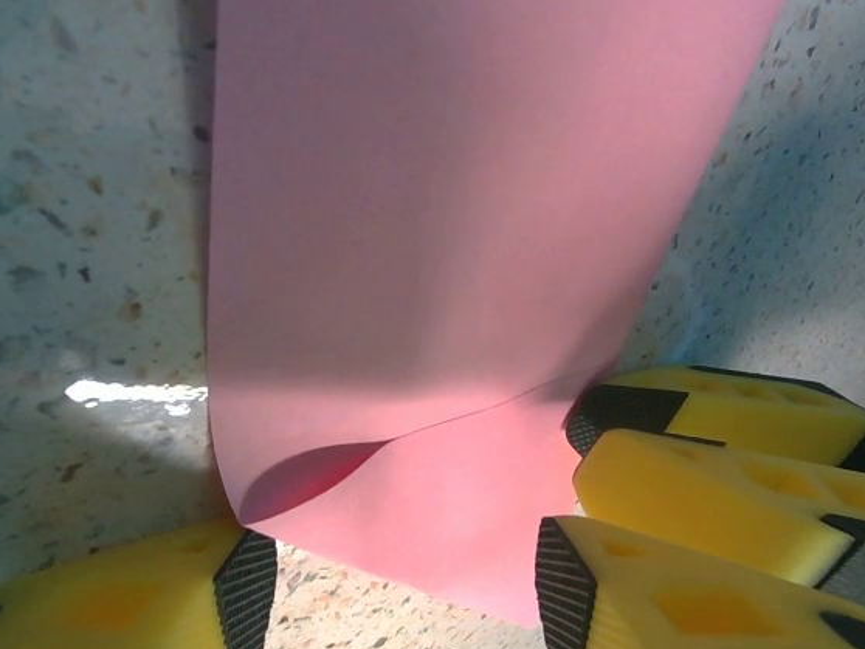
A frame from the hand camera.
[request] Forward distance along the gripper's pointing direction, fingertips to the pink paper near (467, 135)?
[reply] 1.6 cm
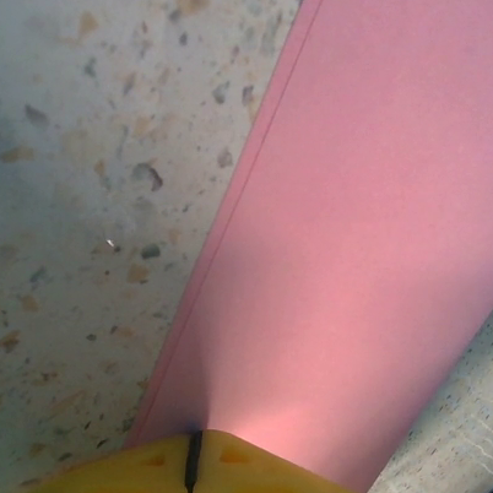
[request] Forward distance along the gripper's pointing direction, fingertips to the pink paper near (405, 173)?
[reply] 1.9 cm
